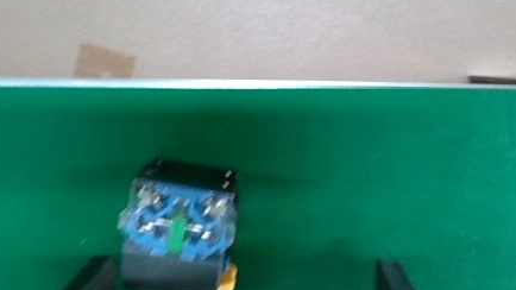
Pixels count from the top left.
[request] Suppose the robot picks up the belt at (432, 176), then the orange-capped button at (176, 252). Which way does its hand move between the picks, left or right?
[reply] left
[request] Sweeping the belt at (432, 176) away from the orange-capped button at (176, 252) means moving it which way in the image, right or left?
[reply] right
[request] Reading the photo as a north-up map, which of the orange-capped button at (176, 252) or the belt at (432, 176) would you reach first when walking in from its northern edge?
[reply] the belt
